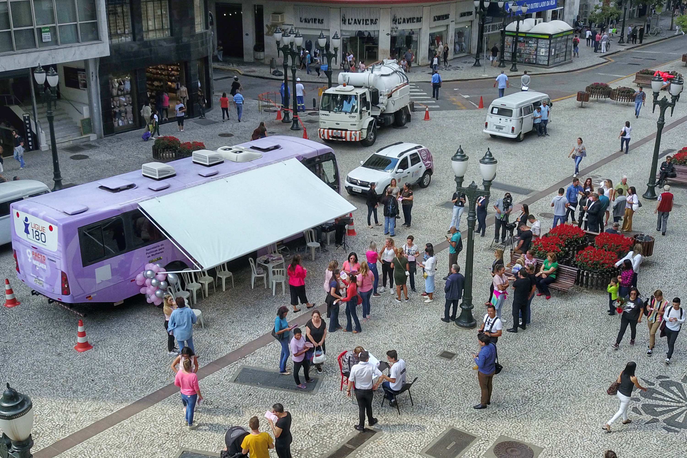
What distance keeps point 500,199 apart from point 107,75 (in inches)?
708

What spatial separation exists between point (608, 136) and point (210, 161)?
65.9ft

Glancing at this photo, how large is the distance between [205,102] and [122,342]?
22042 mm

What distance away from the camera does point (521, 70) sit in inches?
1893

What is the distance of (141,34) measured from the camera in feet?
104

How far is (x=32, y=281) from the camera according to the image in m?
16.3

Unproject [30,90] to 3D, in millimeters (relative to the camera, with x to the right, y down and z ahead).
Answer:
(-12591, -5575, 29281)

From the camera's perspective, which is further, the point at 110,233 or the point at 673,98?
the point at 673,98

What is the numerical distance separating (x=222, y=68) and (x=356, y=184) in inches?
1073

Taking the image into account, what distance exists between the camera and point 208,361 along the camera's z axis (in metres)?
14.9

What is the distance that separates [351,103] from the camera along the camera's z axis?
1160 inches

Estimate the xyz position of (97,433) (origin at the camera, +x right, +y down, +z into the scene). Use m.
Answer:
(-4.22, 3.52, 12.52)

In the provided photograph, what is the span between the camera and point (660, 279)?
18.3 meters

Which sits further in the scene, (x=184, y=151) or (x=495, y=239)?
(x=184, y=151)

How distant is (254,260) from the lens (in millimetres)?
18906

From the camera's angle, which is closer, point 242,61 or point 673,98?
point 673,98

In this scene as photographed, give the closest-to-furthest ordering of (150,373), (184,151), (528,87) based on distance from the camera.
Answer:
(150,373) → (184,151) → (528,87)

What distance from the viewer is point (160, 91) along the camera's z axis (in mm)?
33531

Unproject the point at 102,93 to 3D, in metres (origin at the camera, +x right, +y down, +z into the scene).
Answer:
(-10.13, -5.70, 30.55)

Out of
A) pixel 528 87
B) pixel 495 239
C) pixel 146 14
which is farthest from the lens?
pixel 528 87

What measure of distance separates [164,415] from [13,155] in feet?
61.9

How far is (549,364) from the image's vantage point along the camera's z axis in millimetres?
14594

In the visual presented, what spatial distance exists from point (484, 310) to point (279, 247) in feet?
19.6
